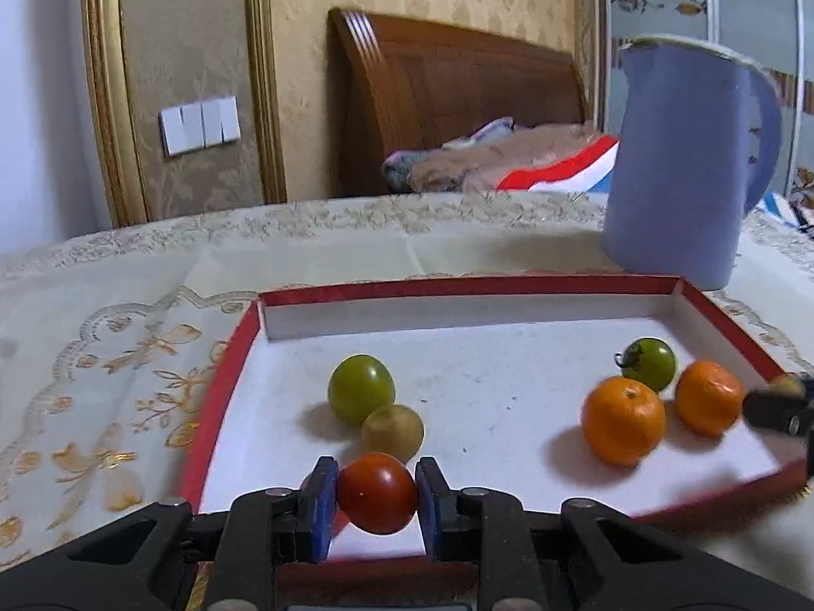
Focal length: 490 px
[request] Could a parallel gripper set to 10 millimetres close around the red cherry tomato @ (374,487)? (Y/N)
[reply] N.
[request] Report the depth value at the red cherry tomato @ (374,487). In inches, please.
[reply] 5.2 inches.
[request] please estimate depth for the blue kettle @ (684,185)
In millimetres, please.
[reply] 348 millimetres.
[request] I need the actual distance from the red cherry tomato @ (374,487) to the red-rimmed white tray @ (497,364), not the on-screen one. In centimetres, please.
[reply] 17.2 centimetres.
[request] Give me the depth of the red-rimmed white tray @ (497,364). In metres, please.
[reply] 0.286 metres.
